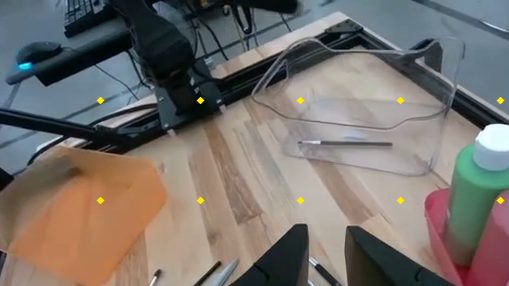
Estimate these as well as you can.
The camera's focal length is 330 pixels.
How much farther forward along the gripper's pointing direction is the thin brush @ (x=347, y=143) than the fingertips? 386 millimetres.
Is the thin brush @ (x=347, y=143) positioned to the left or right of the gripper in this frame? Right.
